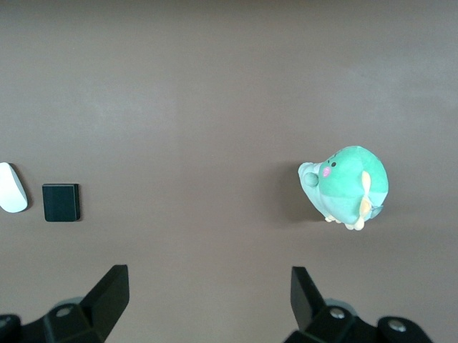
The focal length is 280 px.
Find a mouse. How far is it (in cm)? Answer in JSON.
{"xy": [11, 187], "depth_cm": 60.5}
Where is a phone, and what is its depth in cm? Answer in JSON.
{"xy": [61, 202], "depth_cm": 60.5}
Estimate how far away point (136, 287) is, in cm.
63.4
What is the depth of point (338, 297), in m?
0.617
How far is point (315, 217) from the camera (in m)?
0.600
